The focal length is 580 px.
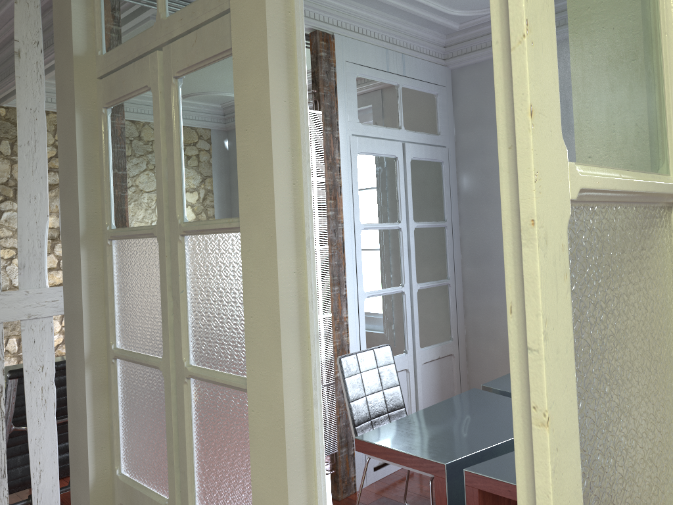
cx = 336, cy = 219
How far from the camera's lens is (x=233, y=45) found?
4.65ft

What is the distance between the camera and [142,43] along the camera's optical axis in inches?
75.3

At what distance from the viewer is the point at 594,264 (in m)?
0.58

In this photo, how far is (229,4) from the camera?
5.14 feet

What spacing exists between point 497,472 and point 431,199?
2.37 meters

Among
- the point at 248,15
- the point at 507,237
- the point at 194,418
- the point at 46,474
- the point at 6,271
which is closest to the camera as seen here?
the point at 507,237

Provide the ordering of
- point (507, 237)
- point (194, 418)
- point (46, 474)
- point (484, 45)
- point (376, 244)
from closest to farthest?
point (507, 237) → point (194, 418) → point (46, 474) → point (376, 244) → point (484, 45)

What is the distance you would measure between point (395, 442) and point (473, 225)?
88.3 inches

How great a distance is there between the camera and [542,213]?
1.53ft

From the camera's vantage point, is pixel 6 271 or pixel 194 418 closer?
pixel 194 418

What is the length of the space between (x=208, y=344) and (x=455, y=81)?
11.1 ft

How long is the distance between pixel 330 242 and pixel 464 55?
6.17 feet

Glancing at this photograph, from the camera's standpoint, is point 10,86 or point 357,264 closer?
point 357,264

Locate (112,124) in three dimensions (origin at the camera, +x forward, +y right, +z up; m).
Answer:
(2.11, -0.81, 0.35)

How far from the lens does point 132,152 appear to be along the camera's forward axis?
2.00 metres

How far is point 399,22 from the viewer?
395 centimetres

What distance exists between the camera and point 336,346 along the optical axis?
3.45m

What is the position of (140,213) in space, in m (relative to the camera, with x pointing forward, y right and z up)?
(1.97, -0.66, 0.02)

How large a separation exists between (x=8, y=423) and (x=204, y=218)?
1.68 metres

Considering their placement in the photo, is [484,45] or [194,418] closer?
[194,418]

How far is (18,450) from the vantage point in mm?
2695

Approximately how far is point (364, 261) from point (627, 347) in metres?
3.07

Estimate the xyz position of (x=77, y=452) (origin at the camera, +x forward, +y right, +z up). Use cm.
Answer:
(214, -95, -85)
